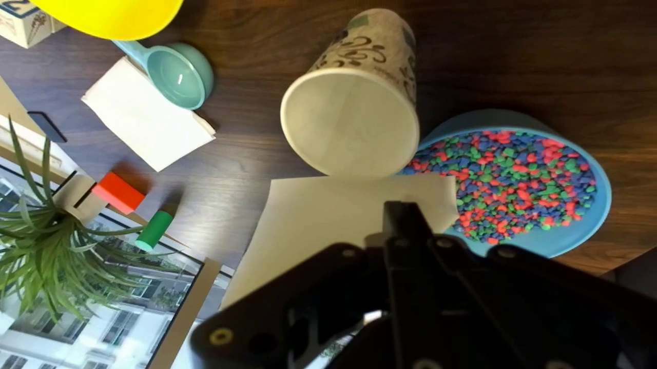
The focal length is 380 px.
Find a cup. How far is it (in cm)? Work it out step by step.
Location: (350, 123)
Opposite edges: (283, 97), (415, 91)
Size in pixels = √((415 − 283)² + (97 − 91)²) = 132 px
Actual size ≈ 7.9 cm
Depth = focal length × actual size / size in pixels = 380 × 7.9 / 132 = 22.7 cm
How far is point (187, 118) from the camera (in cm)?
41.8
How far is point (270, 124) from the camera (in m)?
0.403
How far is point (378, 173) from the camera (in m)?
0.245
